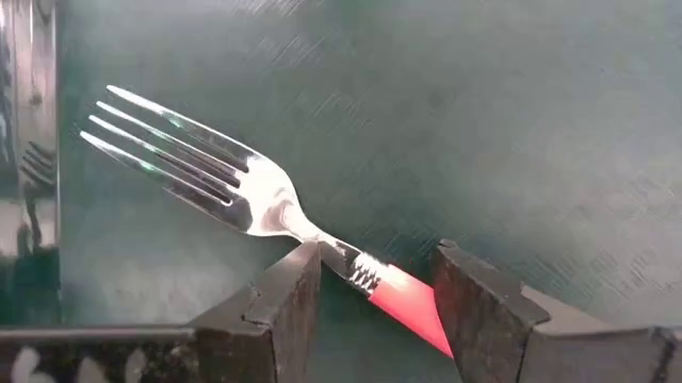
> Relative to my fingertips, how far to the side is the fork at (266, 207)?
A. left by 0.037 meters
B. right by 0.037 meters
A. left by 0.037 meters
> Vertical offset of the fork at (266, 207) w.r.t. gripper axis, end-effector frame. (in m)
up by 0.010 meters
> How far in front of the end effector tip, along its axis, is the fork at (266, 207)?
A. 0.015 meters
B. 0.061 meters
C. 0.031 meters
A. 0.015 meters
